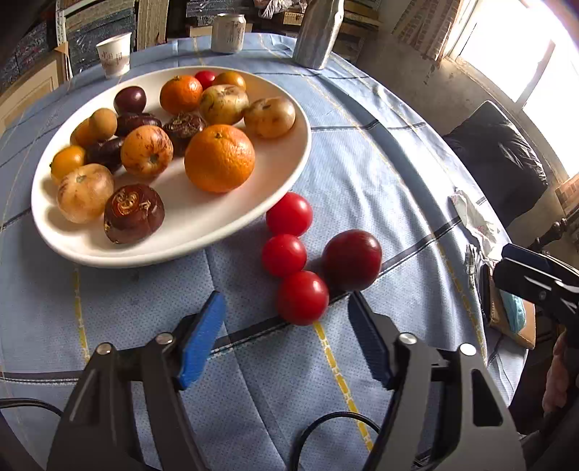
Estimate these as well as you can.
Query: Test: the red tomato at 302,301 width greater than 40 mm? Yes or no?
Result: no
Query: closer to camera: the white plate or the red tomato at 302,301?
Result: The red tomato is closest.
